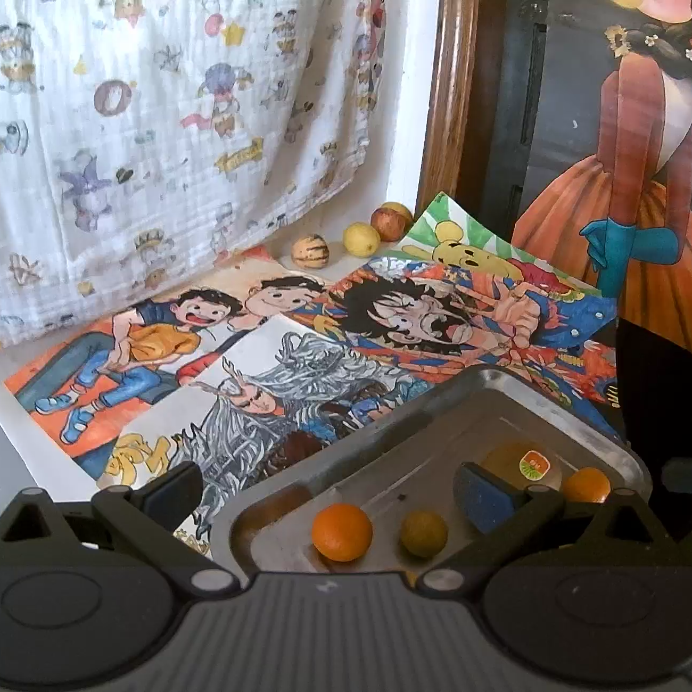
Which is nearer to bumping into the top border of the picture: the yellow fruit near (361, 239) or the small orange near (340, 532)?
the yellow fruit

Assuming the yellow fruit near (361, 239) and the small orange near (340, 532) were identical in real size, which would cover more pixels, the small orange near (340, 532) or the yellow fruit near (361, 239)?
the small orange

